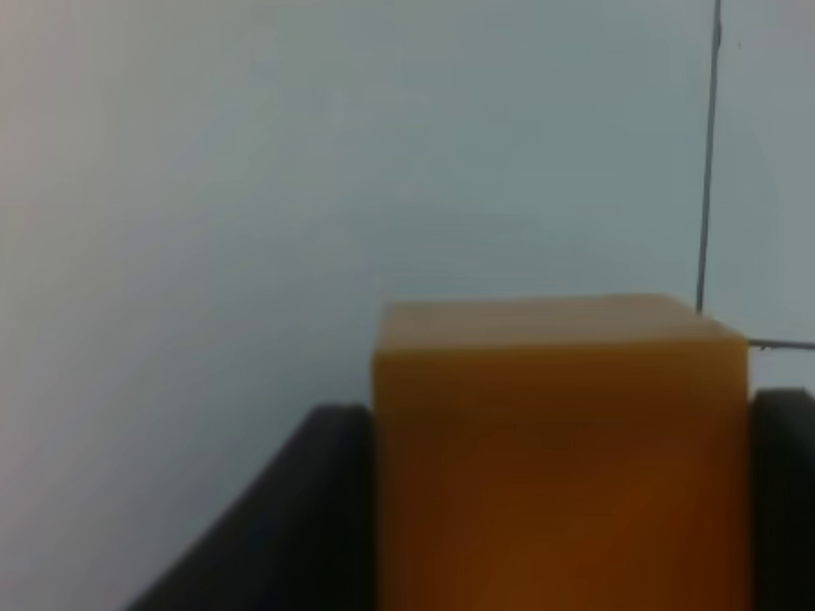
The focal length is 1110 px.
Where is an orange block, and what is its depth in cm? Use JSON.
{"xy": [566, 448], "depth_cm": 12.4}
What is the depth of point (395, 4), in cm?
30.2
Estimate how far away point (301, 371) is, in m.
0.29
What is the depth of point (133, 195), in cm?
27.2
